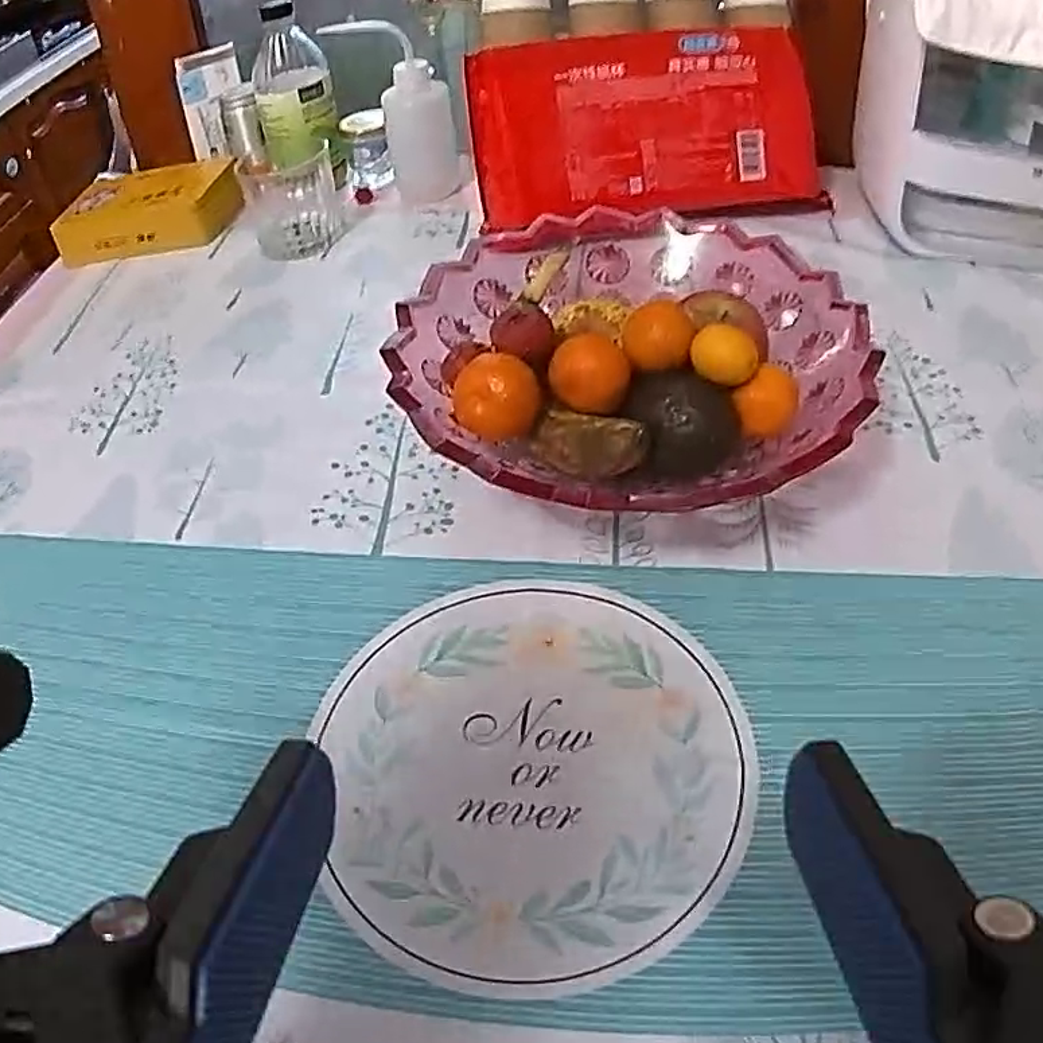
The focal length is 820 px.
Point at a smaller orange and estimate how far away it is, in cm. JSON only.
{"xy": [590, 372], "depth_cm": 42.2}
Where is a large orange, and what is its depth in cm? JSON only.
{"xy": [499, 390], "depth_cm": 41.4}
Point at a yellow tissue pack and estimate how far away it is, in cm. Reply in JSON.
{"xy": [170, 207], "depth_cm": 65.5}
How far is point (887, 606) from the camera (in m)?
0.40
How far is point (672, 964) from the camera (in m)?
0.29
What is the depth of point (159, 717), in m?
0.38
